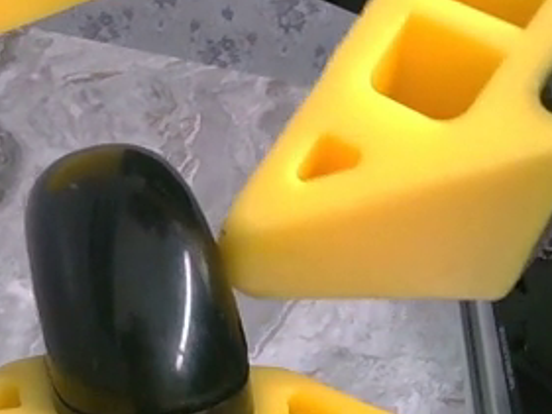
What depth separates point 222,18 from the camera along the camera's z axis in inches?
27.13

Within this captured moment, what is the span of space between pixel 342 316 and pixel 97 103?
0.245 metres

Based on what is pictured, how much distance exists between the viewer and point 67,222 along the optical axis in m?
0.078

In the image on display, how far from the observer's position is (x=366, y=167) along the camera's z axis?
0.079 m

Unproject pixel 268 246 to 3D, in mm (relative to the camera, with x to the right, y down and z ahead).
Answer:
(-1, 4, 81)

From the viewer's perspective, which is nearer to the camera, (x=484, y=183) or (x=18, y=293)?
(x=484, y=183)

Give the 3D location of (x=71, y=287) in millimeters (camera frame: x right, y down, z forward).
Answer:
(-20, 8, 74)

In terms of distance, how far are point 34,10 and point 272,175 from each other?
2.90 inches

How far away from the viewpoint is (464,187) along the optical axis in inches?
3.08

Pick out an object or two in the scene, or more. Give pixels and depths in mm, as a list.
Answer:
- glossy black charging case (134, 344): 71 mm

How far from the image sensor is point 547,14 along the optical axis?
0.263 feet

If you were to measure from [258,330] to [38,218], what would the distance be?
368 millimetres

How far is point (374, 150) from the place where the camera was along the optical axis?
0.079 meters

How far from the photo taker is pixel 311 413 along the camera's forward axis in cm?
8.4

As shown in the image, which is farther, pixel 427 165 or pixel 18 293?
pixel 18 293

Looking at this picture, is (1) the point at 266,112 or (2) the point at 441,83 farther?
(1) the point at 266,112

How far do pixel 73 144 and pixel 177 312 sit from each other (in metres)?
0.476

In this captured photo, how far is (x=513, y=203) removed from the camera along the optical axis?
0.082m
